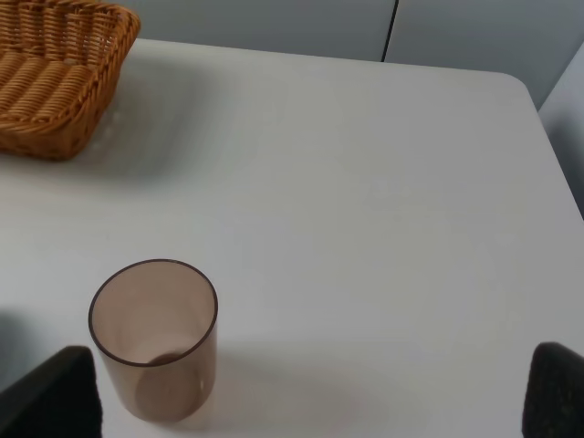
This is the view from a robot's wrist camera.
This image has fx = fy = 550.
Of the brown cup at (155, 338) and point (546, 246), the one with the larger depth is point (546, 246).
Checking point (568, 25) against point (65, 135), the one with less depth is point (65, 135).
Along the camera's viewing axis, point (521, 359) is 16 in out.
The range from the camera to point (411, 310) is 17 in.
